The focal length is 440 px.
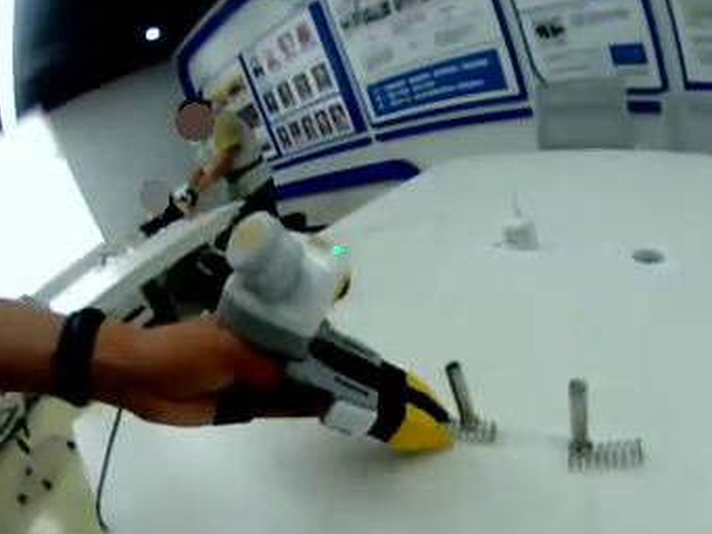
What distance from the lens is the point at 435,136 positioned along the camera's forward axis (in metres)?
2.658

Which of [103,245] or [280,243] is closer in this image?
[280,243]

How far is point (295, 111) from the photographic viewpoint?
341.5 centimetres

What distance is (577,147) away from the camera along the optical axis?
67.57 inches

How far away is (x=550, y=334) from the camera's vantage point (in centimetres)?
37.0

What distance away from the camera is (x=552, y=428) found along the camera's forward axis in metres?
0.273

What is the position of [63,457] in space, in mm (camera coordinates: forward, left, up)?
(2135, 1899, -1041)

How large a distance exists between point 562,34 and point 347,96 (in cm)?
157.1

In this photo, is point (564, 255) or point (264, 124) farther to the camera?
point (264, 124)

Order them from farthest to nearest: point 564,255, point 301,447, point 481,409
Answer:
point 564,255 > point 301,447 > point 481,409

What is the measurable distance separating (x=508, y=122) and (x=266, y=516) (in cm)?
238.1

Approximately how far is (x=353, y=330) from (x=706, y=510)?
411 millimetres

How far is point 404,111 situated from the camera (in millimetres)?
2719

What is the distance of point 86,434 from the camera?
56.1cm

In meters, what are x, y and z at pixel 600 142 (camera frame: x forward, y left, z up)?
(1.636, -1.006, 0.594)

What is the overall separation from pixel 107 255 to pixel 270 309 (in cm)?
372.0

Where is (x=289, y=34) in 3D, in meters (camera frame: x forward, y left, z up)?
(2.995, 0.539, 1.802)

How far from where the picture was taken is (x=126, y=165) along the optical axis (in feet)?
13.292

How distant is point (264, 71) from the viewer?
3.403m

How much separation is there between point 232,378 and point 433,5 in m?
2.511

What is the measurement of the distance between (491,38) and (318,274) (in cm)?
229.3

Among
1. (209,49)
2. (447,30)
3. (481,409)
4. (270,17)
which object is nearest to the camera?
(481,409)

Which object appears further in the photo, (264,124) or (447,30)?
(264,124)
